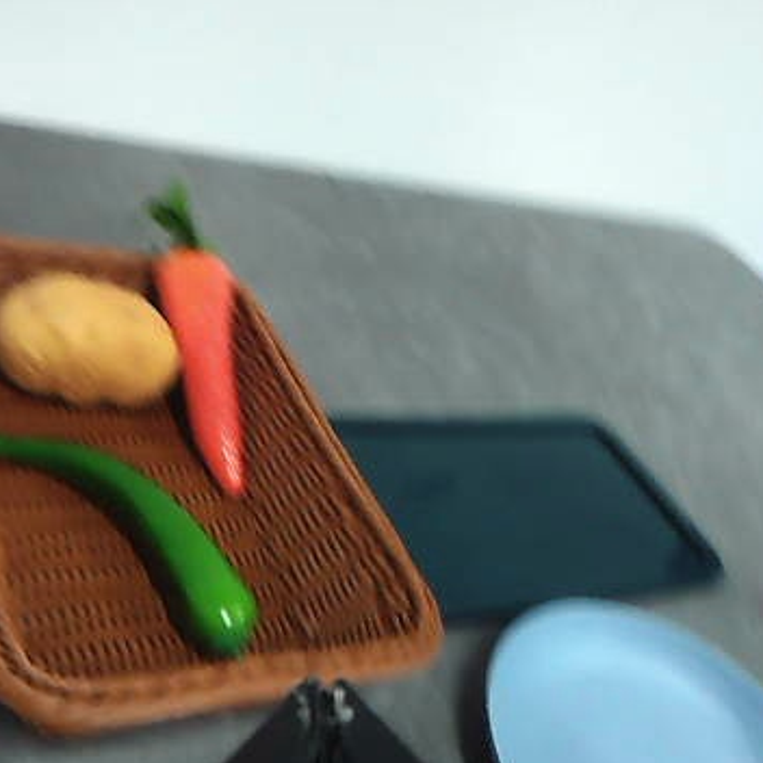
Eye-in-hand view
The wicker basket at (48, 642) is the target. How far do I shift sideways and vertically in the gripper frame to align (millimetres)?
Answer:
It's 112 millimetres to the left and 117 millimetres down in the gripper's frame.
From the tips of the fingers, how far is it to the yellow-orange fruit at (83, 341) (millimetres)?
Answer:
roughly 376 millimetres
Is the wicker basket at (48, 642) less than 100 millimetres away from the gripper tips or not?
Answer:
No.
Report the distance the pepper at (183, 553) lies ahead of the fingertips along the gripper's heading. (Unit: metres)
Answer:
About 0.276 metres, forward only.
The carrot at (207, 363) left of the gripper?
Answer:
Yes.
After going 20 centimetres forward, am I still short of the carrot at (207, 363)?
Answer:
Yes.
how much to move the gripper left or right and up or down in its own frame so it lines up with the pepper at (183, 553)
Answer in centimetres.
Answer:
The sideways and vertical offset from the gripper's axis to the pepper at (183, 553) is 6.1 centimetres to the left and 9.2 centimetres down.
